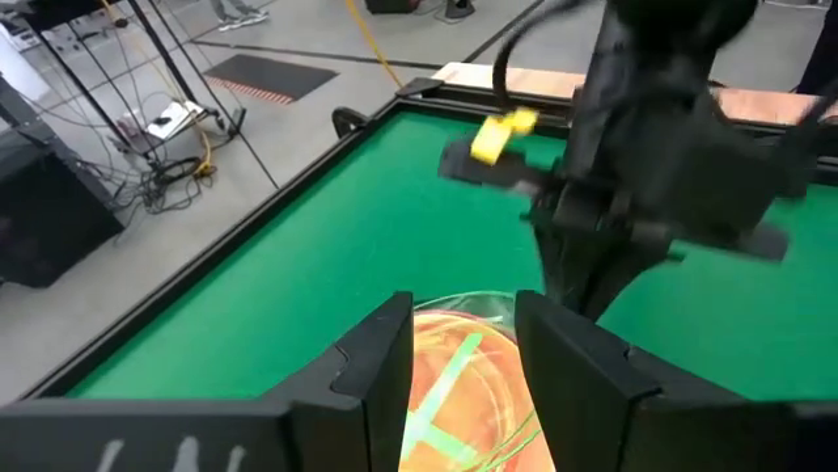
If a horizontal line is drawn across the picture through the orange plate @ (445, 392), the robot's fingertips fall above it.
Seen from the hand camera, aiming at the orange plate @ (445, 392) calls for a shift down.
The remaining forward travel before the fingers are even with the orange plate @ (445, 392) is 157 millimetres.
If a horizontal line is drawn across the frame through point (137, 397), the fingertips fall above it.
